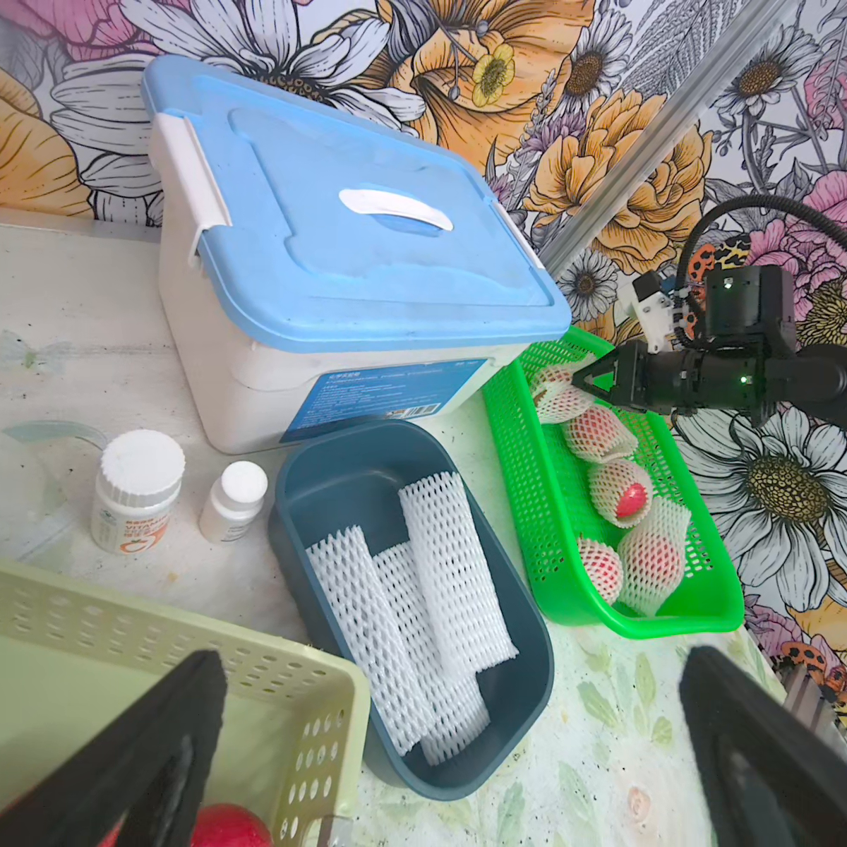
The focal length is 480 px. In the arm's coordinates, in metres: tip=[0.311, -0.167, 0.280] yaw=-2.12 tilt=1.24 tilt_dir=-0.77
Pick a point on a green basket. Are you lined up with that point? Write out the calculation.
Green basket: pixel (555, 516)
Going straight down, the gripper lands at: (197, 786)
Gap right in the picture ≈ 0.229 m
Gap up in the picture ≈ 0.191 m
Picture right, in the arm's axes = (cos(yaw), sin(yaw)) = (cos(-2.12), sin(-2.12)) = (-0.522, -0.853)
Picture up, in the arm's axes = (-sin(yaw), cos(yaw)) = (0.853, -0.522)
Move = gap right × picture right + gap up × picture up = 0.229 × (-0.522, -0.853) + 0.191 × (0.853, -0.522) = (0.043, -0.295) m
Goal = tip + move = (0.311, -0.167) + (0.043, -0.295) = (0.354, -0.462) m
Distance to move = √(0.043² + (-0.295)²) = 0.298 m
Lined up (within 0.02 m)? 0.298 ≥ 0.02, so no
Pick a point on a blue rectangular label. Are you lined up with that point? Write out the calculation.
Blue rectangular label: pixel (396, 392)
Going straight down, the gripper lands at: (197, 786)
Gap right in the picture ≈ 0.066 m
Gap up in the picture ≈ 0.263 m
Picture right, in the arm's axes = (cos(yaw), sin(yaw)) = (cos(-2.12), sin(-2.12)) = (-0.522, -0.853)
Picture up, in the arm's axes = (-sin(yaw), cos(yaw)) = (0.853, -0.522)
Move = gap right × picture right + gap up × picture up = 0.066 × (-0.522, -0.853) + 0.263 × (0.853, -0.522) = (0.190, -0.194) m
Goal = tip + move = (0.311, -0.167) + (0.190, -0.194) = (0.501, -0.361) m
Distance to move = √(0.190² + (-0.194)²) = 0.272 m
Lined up (within 0.02 m)? 0.272 ≥ 0.02, so no
